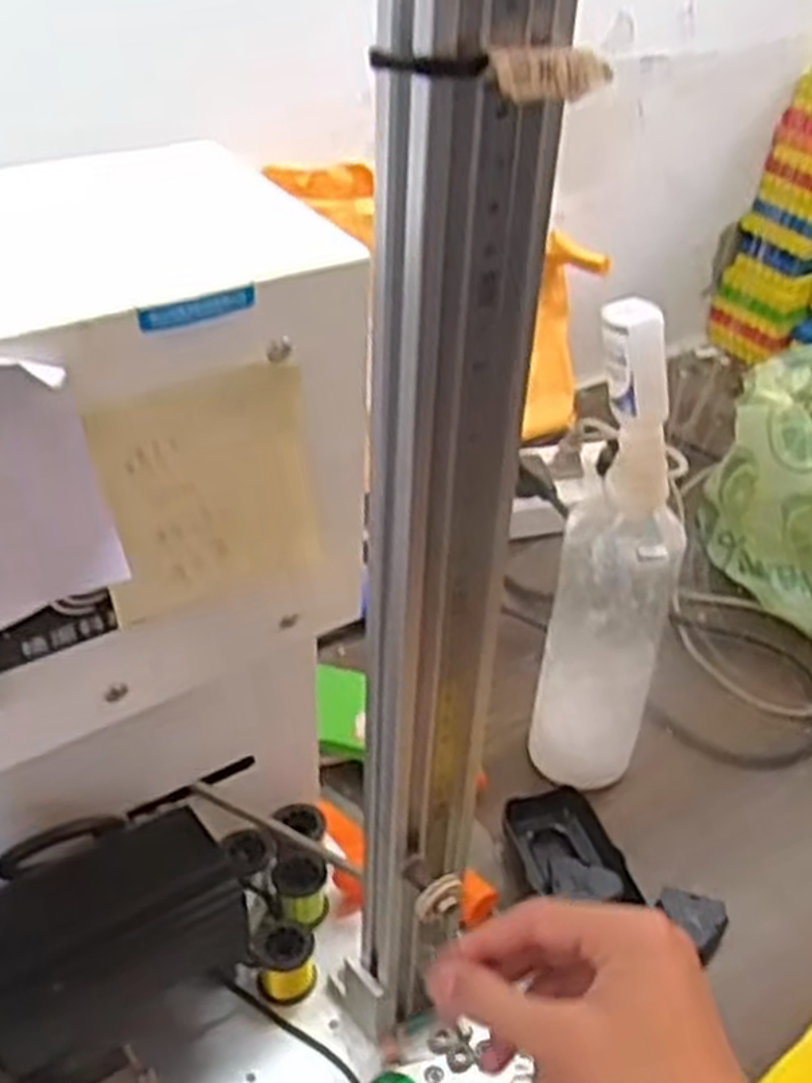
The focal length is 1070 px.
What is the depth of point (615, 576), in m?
0.533
